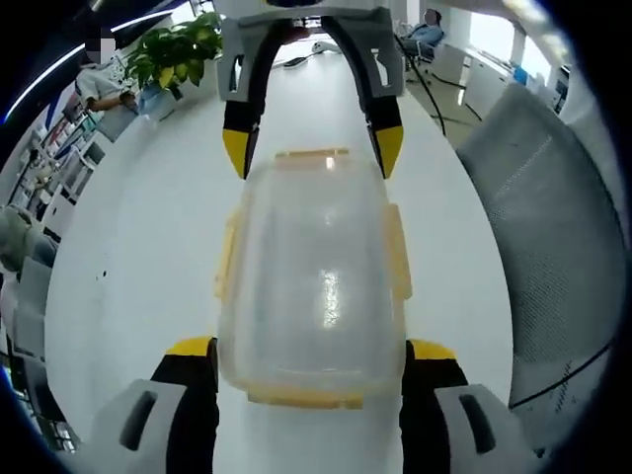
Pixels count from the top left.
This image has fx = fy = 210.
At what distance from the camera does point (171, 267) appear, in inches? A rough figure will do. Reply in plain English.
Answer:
About 9 inches from the camera.
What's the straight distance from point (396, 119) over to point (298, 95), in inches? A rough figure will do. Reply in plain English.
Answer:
~14 inches
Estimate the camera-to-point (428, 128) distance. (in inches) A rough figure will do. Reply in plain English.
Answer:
Somewhere near 11 inches.
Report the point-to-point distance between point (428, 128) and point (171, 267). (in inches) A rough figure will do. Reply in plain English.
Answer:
I'd say 18 inches.
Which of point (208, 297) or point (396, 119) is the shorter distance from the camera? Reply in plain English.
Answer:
Point (396, 119) is closer to the camera.
